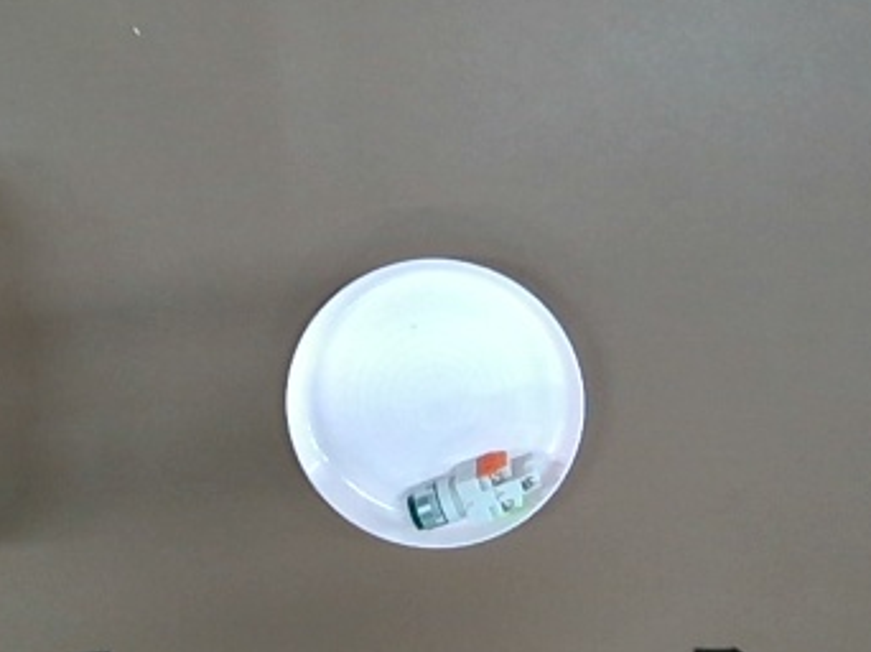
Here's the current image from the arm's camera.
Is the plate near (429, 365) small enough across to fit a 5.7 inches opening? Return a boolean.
False

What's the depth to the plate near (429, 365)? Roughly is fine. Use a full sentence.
The distance between the lens and the plate near (429, 365) is 24 inches.

